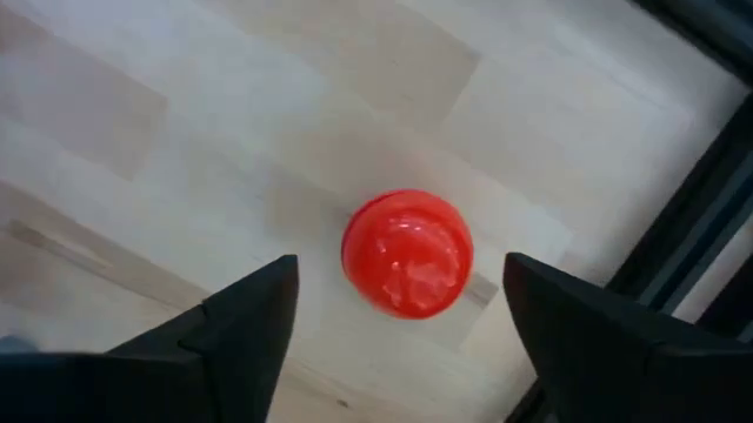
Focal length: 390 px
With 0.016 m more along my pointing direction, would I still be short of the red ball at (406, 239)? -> yep
